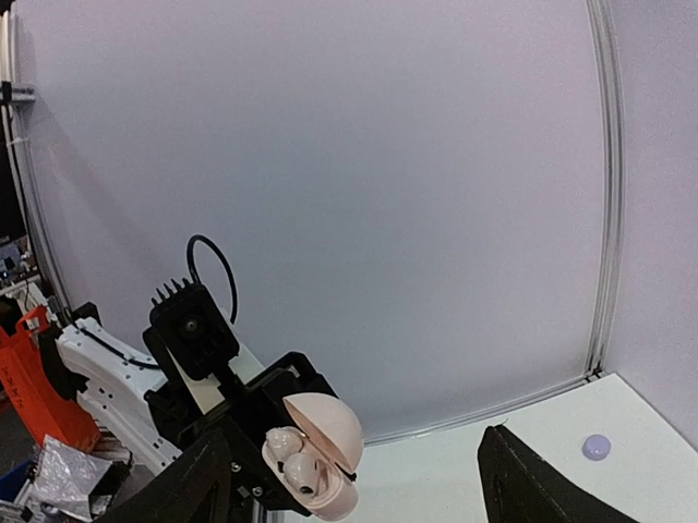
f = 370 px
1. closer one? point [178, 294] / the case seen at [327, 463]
the case seen at [327, 463]
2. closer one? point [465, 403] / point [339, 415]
point [339, 415]
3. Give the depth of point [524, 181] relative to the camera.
0.558 m
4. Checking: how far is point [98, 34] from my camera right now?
0.412 m
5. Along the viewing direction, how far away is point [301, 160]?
0.517 m
